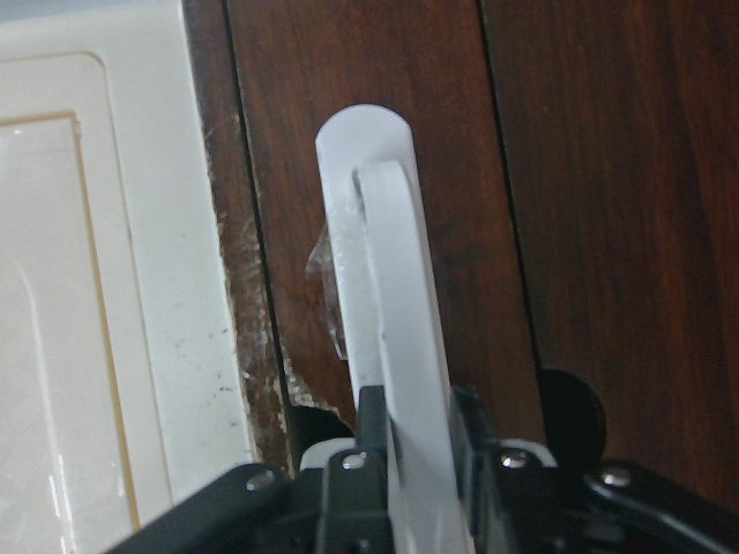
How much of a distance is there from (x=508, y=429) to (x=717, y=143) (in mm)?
117

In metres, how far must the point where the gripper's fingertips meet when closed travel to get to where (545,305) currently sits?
0.05

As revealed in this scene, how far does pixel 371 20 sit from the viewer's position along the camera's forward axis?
172mm

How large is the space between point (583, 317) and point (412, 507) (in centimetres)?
8.3

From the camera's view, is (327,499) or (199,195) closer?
(327,499)

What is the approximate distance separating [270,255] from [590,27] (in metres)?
0.13

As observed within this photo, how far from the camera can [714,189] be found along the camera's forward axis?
0.18 metres

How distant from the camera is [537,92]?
175 millimetres

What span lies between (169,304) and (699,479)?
18.0 cm

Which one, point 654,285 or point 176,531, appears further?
point 654,285

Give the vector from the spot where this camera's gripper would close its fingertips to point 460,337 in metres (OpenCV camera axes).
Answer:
(0.014, -0.019, 0.011)

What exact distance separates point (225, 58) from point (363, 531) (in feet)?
0.48

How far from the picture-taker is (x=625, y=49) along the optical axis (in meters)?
0.18

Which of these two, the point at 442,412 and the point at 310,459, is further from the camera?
the point at 310,459

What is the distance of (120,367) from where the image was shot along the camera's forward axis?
17.0 cm

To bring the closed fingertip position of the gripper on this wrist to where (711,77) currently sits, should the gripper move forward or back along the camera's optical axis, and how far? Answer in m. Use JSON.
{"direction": "forward", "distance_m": 0.020}

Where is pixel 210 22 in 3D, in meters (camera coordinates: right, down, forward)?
(-0.053, -0.080, 0.170)

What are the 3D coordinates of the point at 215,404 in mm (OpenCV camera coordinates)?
(-52, 41, 171)

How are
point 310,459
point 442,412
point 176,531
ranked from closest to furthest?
1. point 176,531
2. point 442,412
3. point 310,459

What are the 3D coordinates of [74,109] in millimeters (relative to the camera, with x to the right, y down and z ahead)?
(-97, -53, 172)

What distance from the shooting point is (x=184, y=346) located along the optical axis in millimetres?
171

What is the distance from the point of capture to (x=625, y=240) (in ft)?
0.58

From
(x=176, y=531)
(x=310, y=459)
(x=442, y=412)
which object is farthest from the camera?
(x=310, y=459)

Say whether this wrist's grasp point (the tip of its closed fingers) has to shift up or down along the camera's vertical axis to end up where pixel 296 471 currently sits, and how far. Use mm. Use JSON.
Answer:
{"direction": "down", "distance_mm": 22}

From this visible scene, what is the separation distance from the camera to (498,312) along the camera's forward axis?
17.2 cm

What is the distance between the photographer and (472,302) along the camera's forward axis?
6.74 inches

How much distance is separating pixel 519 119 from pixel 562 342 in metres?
0.07
